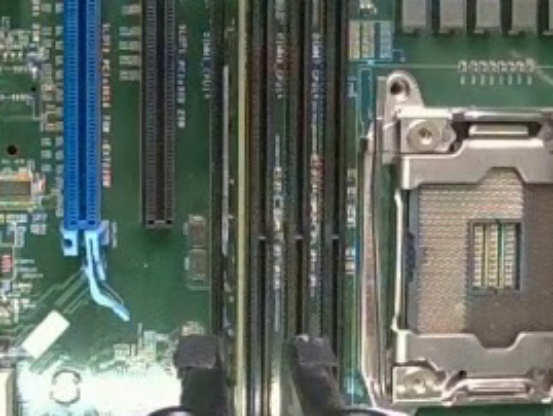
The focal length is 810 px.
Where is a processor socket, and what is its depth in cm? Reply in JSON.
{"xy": [488, 250], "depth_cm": 23.0}
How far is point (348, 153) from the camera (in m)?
0.226
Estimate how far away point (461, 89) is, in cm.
22.9
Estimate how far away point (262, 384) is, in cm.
22.5
